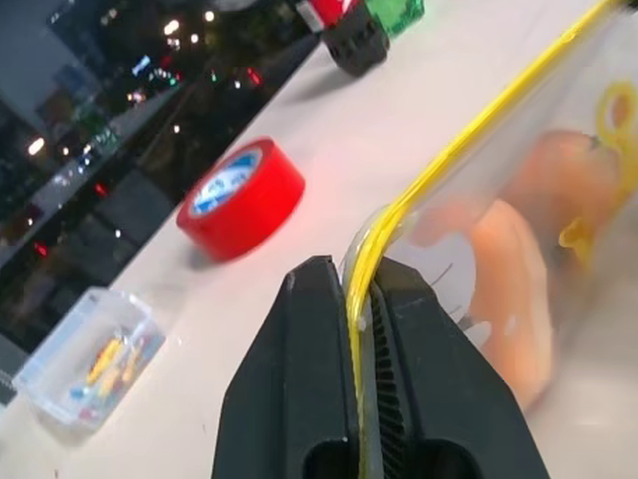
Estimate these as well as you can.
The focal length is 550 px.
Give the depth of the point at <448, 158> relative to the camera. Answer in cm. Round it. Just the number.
11
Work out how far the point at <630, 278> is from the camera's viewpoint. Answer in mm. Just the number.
203
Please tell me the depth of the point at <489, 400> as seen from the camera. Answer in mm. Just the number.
65
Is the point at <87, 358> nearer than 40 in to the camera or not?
yes
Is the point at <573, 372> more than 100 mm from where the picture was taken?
yes
